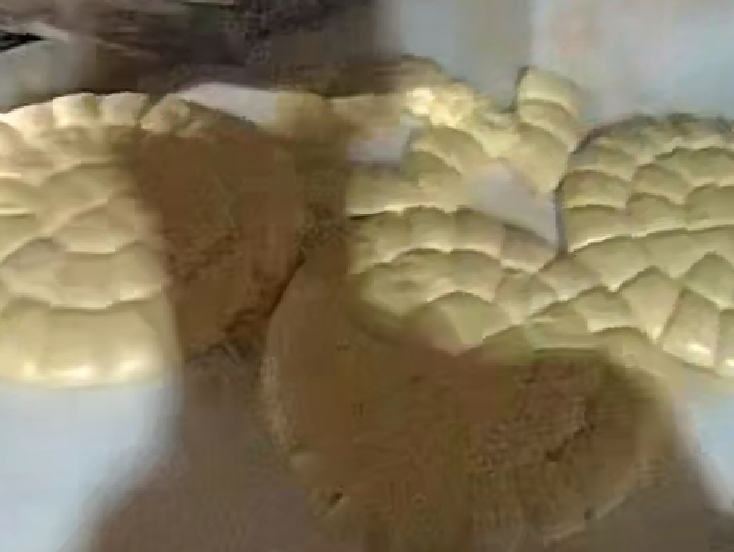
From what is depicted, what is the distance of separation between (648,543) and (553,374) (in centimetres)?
12.8

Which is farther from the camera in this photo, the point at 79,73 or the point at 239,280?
the point at 79,73

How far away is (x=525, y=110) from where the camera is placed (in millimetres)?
927

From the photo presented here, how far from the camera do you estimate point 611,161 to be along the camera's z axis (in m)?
0.871

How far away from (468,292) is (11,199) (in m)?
0.359

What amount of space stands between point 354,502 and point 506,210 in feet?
0.976

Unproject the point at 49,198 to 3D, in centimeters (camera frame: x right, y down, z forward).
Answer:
(-24.7, -6.0, 78.7)

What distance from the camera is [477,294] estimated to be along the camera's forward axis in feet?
2.514

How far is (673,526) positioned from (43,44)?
1.995 feet

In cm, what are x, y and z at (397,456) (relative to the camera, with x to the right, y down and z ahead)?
(2.1, 12.2, 69.1)

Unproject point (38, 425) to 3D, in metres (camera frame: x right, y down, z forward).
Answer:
(-0.217, 0.098, 0.675)

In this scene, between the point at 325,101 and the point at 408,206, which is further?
the point at 325,101

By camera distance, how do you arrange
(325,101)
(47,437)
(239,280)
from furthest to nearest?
(325,101)
(239,280)
(47,437)

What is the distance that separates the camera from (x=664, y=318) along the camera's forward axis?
79.5 cm

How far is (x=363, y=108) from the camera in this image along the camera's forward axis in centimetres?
91.0

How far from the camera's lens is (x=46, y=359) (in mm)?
700

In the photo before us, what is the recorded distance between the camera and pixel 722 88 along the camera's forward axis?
3.567 feet

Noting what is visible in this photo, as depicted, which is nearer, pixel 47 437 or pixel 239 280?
pixel 47 437

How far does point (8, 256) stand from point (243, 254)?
17.3cm

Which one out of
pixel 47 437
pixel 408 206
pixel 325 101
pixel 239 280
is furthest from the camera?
pixel 325 101

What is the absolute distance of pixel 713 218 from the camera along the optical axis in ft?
2.782

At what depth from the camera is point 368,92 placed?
3.008 feet

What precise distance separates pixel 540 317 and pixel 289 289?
0.189 m
